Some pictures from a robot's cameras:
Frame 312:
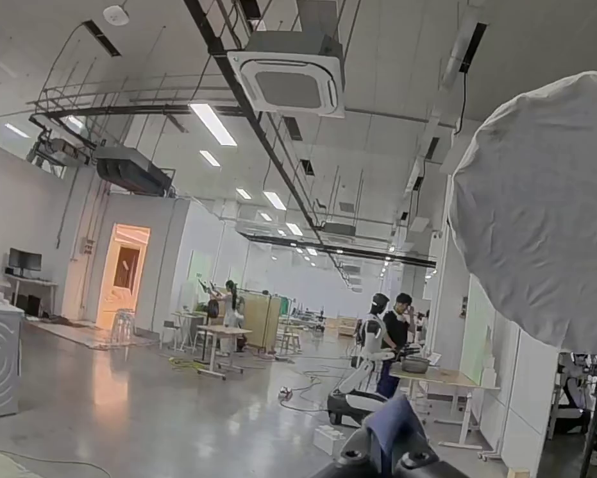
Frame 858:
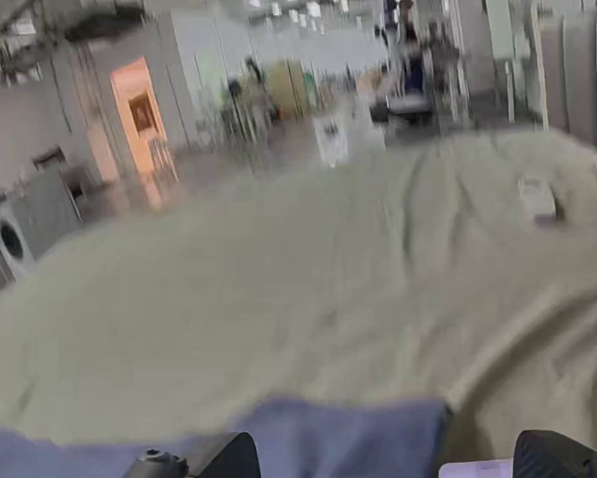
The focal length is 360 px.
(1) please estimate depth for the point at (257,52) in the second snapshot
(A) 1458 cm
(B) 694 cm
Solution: (B) 694 cm
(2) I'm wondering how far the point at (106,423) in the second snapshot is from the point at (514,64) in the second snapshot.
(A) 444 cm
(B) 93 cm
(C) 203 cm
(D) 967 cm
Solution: (A) 444 cm
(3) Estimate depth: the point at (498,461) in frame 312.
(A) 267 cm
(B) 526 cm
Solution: (A) 267 cm
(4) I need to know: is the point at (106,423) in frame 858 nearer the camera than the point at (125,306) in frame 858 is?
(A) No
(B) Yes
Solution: (B) Yes
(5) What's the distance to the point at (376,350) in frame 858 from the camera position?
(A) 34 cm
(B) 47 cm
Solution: (A) 34 cm
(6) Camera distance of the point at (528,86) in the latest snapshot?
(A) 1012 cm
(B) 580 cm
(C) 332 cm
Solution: (C) 332 cm
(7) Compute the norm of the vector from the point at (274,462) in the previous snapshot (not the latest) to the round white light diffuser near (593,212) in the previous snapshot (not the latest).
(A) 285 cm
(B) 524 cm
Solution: (A) 285 cm
